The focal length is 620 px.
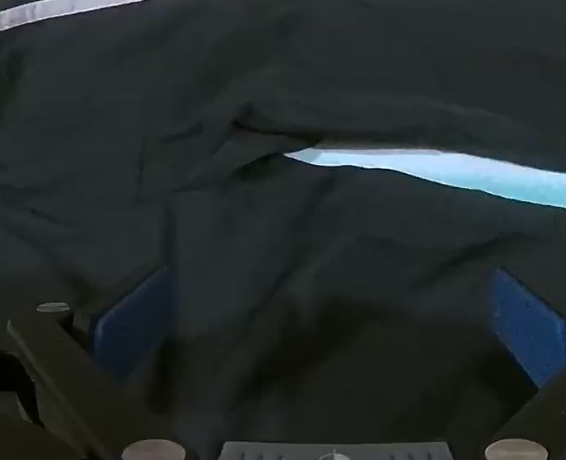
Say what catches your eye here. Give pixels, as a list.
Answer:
- black pants [340, 77]

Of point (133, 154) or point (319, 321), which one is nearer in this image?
point (319, 321)

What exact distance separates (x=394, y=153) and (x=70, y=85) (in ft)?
0.709

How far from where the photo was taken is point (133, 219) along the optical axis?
357mm

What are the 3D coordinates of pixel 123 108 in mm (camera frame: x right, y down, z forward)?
(-102, -75, 377)

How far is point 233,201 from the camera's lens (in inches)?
14.10

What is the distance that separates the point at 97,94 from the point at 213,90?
7.7 centimetres

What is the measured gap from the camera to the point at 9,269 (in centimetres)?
34.3

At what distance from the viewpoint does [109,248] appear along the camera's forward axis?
13.71 inches

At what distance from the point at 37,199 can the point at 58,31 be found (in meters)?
0.122

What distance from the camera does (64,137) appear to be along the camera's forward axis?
0.380 m

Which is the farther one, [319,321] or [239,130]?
[239,130]

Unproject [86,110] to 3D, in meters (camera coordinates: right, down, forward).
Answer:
(-0.128, -0.074, 0.378)

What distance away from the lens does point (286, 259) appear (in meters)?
0.334

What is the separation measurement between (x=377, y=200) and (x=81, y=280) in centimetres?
17.7

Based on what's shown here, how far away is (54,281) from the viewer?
340 mm

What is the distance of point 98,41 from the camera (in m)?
0.391
